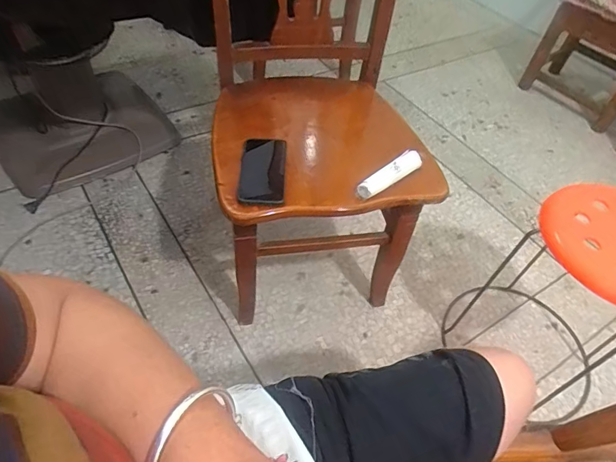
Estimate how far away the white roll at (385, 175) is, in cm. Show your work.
Opposite edges: (357, 195), (420, 155)
True size ≈ 12.9 cm
Size in the image = sqrt((420 - 357)^2 + (195 - 155)^2) = 75 px
Focal length ≈ 430 px
Depth = focal length * true size / size in the image = 430 * 12.9 / 75 = 74.0 cm
